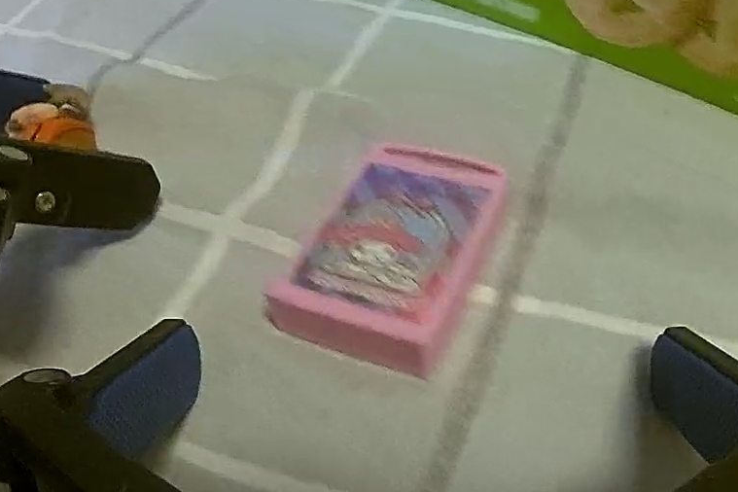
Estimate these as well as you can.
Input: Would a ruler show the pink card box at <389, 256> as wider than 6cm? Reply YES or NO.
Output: NO
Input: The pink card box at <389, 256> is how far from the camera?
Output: 0.157m
